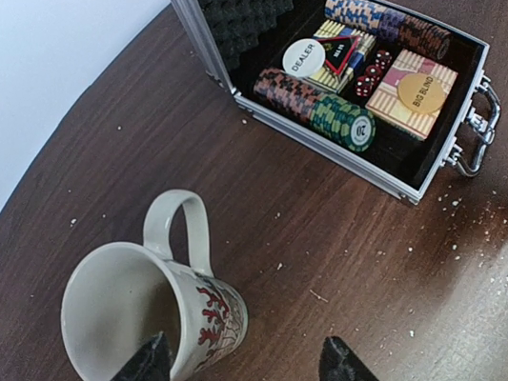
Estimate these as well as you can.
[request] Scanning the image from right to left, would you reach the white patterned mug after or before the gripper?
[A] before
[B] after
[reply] B
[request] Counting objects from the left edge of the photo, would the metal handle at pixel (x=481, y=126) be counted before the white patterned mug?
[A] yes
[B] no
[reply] B
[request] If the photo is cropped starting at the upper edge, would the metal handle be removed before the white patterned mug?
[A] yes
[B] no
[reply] A
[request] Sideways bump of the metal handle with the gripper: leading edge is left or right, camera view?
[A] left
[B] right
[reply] B
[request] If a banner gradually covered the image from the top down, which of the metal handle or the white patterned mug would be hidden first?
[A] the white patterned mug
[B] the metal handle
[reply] B
